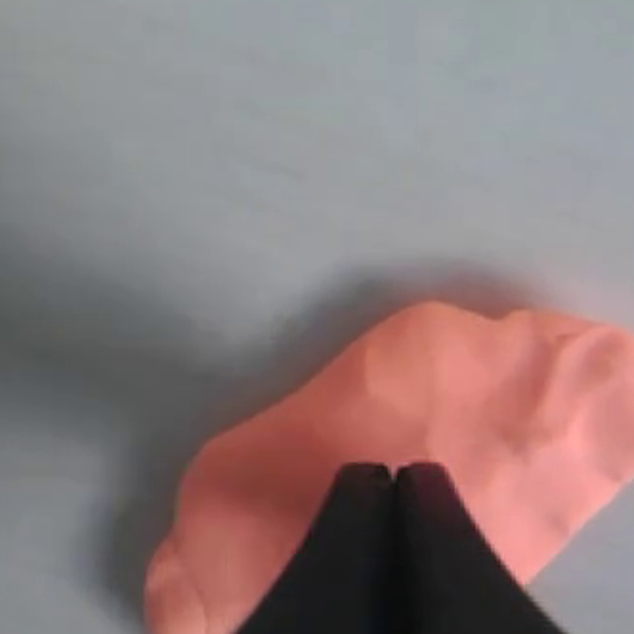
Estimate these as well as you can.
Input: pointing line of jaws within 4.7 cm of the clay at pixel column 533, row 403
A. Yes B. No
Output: A. Yes
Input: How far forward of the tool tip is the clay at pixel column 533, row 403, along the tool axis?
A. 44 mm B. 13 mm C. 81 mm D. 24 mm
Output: B. 13 mm
